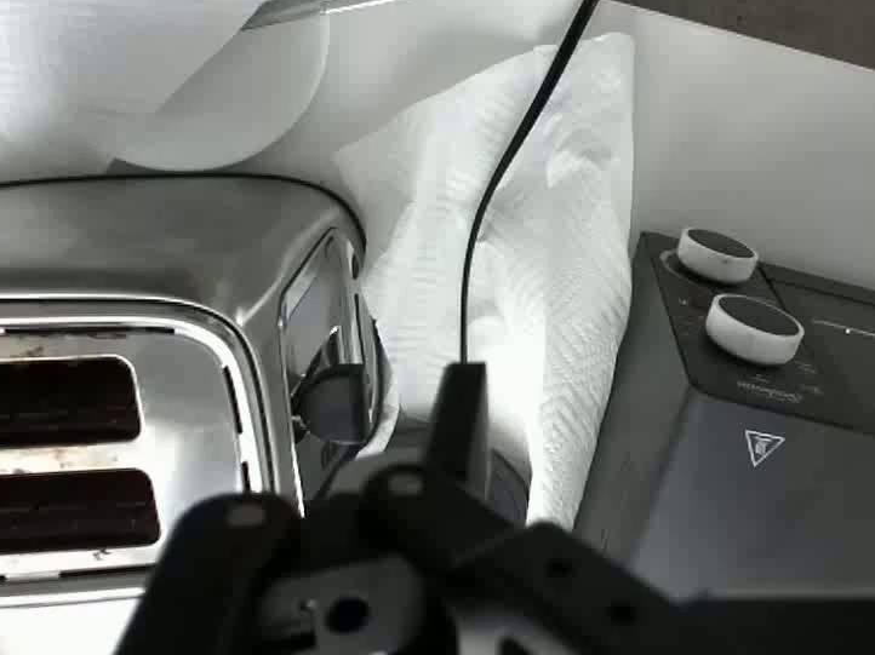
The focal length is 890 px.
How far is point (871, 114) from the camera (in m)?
0.537
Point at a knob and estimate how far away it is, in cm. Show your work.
Position in the image: (760, 334)
Edge pixels: (709, 311), (796, 348)
Size in pixels = sqrt((796 - 709)**2 + (348 - 311)**2) = 95 px
Actual size ~ 4.1 cm
Distance from the camera = focal length * actual size / size in pixels = 890 * 4.1 / 95 = 38.4 cm
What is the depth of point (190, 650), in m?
0.087
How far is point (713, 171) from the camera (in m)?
0.543
